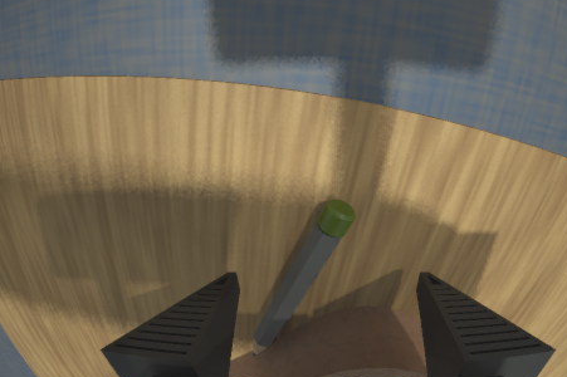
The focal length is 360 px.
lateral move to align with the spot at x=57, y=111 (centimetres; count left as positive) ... 9
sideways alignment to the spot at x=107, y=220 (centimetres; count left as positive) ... 8
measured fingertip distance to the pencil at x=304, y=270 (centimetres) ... 1
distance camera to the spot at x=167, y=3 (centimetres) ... 7
